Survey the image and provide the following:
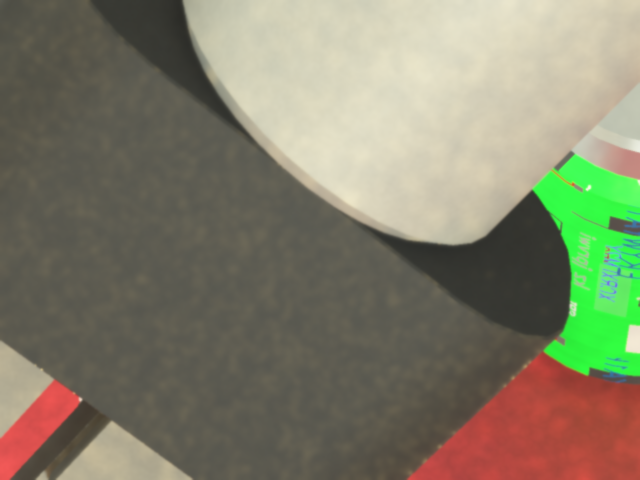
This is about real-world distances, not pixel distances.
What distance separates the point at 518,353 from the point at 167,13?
0.214ft

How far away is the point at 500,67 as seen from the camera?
28.4cm

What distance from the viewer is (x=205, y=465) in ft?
1.056

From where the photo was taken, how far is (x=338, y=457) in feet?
1.047

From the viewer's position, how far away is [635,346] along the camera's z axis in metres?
0.642

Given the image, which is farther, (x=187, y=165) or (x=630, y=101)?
(x=630, y=101)

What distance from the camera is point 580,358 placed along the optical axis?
2.148 ft

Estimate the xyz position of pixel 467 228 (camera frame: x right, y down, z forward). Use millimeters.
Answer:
(19, -2, 305)

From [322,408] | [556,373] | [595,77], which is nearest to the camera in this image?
[595,77]

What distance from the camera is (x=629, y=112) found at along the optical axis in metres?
0.584

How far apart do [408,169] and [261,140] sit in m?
0.019

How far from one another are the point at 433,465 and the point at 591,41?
377 millimetres

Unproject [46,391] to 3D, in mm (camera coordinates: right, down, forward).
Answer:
(-78, 43, 667)

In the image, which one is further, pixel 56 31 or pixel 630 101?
pixel 630 101

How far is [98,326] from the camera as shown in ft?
1.026

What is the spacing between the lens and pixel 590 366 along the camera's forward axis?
0.655 metres

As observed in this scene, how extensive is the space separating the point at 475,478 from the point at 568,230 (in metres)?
0.080

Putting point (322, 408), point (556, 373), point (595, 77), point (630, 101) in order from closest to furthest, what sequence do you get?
point (595, 77)
point (322, 408)
point (630, 101)
point (556, 373)

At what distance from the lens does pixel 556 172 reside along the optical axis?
23.61 inches

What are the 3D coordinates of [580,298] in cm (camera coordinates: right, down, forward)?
(7.1, 1.6, 63.3)

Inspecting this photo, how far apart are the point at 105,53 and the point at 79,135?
0.48 inches

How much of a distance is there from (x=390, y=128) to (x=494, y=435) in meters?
0.375
